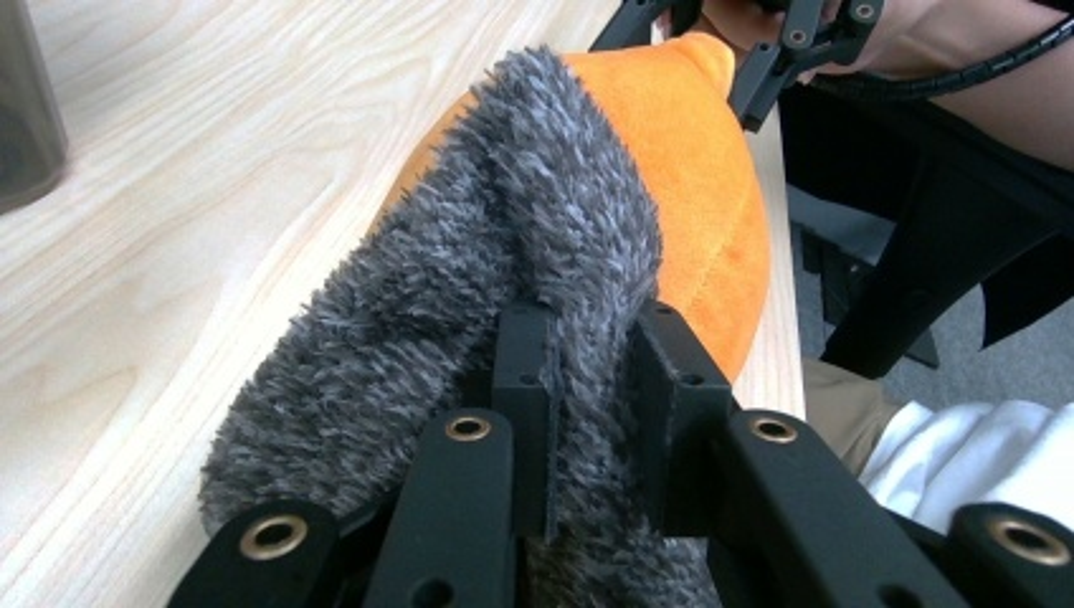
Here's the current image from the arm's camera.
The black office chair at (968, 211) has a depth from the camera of 38.4 centimeters.
